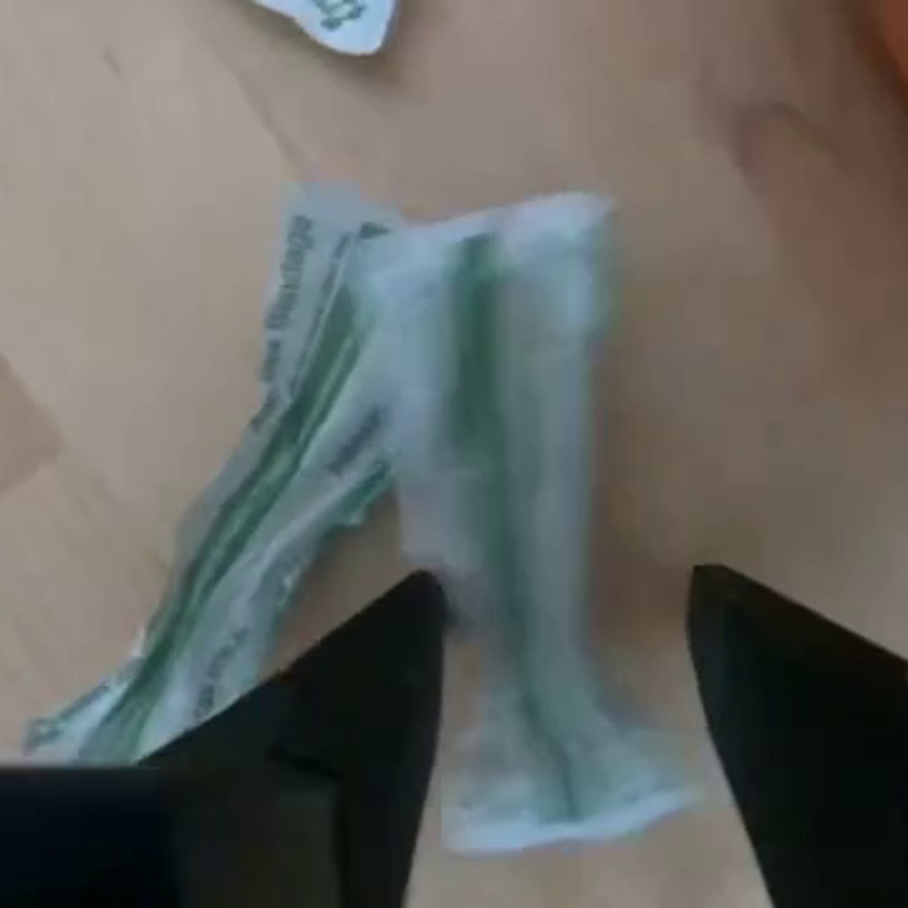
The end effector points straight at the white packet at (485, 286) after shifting 0.011 m to the left and 0.040 m up.
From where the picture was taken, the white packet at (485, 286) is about 0.099 m away.
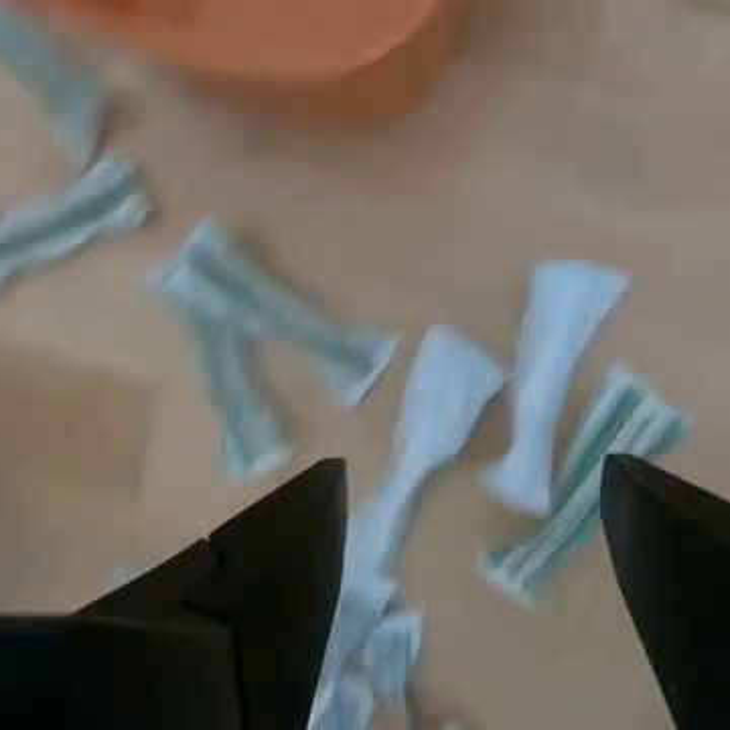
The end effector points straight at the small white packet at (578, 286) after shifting 0.049 m to the right and 0.001 m up.
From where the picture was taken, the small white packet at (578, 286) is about 0.232 m away.
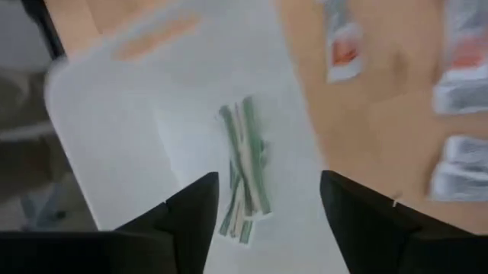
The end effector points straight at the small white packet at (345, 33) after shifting 0.056 m to the right and 0.064 m up.
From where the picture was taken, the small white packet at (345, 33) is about 0.165 m away.
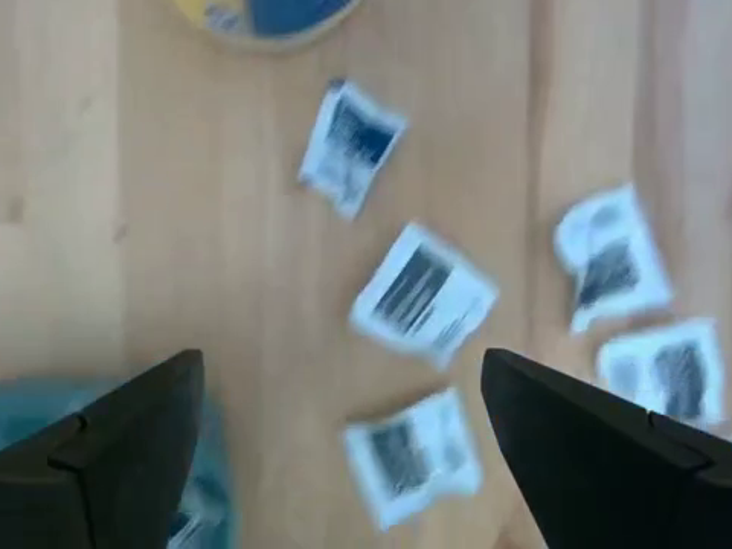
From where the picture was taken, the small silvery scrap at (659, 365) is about 0.219 m away.
